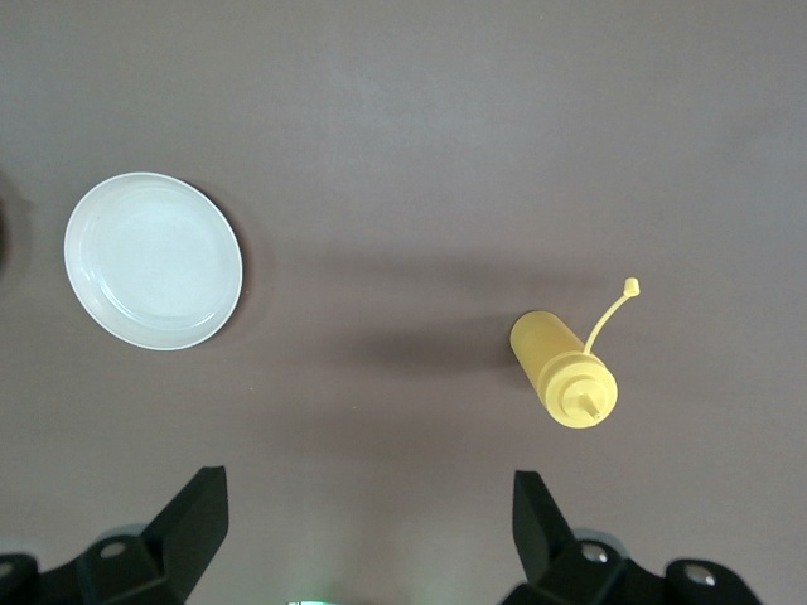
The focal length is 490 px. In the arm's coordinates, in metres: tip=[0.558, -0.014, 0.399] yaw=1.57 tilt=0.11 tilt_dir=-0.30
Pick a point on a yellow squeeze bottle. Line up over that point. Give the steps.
Yellow squeeze bottle: at (573, 383)
Going straight down, the gripper lands at: (405, 280)
Gap right in the image ≈ 0.117 m
Gap up in the image ≈ -0.030 m
Image right, in the arm's axes = (cos(yaw), sin(yaw)) = (cos(1.57), sin(1.57)) = (0.001, 1.000)
Image up, in the arm's axes = (-sin(yaw), cos(yaw)) = (-1.000, 0.001)
Move = gap right · image right + gap up · image up = 0.117 · (0.001, 1.000) + (-0.030) · (-1.000, 0.001) = (0.030, 0.117) m
Target = tip + move = (0.558, -0.014) + (0.030, 0.117) = (0.588, 0.103) m
Distance to move = √(0.030² + 0.117²) = 0.121 m
Already lined up (within 0.02 m)? 0.121 ≥ 0.02, so no
